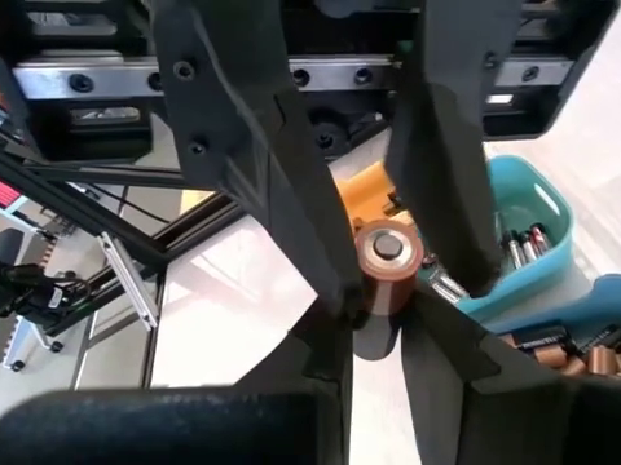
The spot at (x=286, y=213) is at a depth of 4 in.
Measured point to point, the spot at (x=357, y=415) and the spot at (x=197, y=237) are 15 in apart.
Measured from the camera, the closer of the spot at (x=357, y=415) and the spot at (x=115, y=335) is the spot at (x=357, y=415).
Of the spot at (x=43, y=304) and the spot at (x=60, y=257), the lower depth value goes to the spot at (x=43, y=304).
